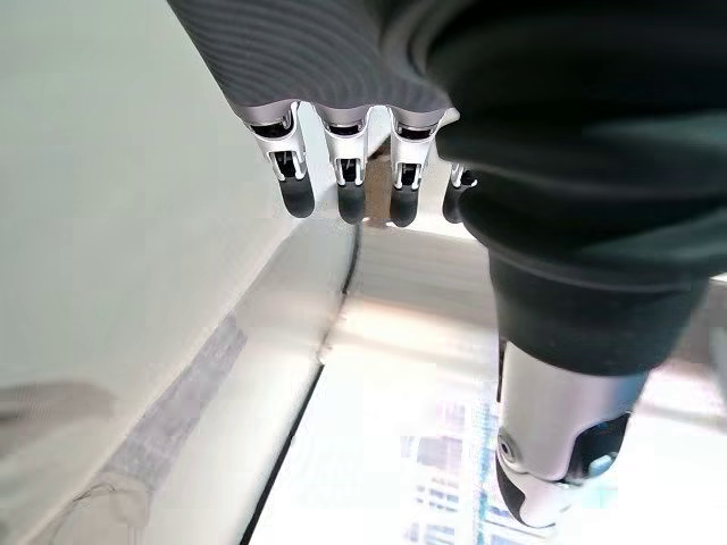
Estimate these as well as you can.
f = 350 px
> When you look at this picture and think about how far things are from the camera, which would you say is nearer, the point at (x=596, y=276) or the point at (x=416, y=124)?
the point at (x=596, y=276)
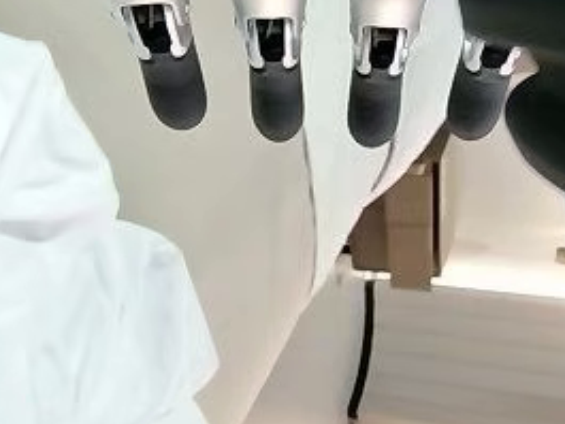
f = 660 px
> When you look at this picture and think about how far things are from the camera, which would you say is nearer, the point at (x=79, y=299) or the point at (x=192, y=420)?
the point at (x=79, y=299)
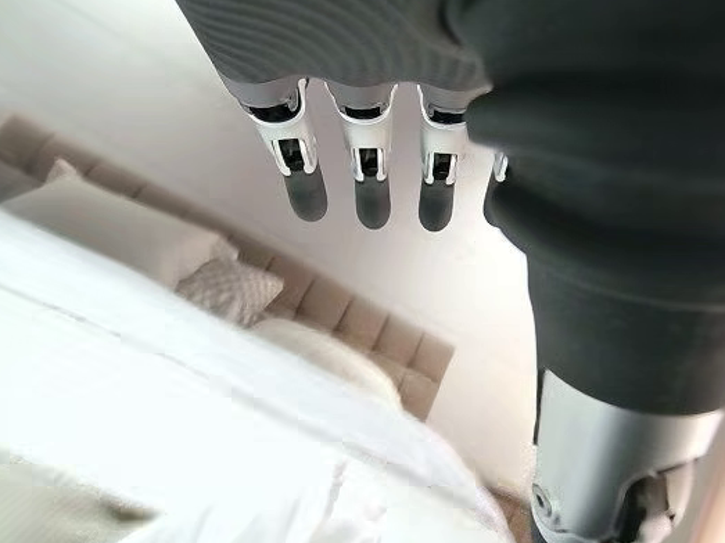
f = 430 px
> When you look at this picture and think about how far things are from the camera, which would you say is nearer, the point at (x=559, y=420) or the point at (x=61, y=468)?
the point at (x=559, y=420)
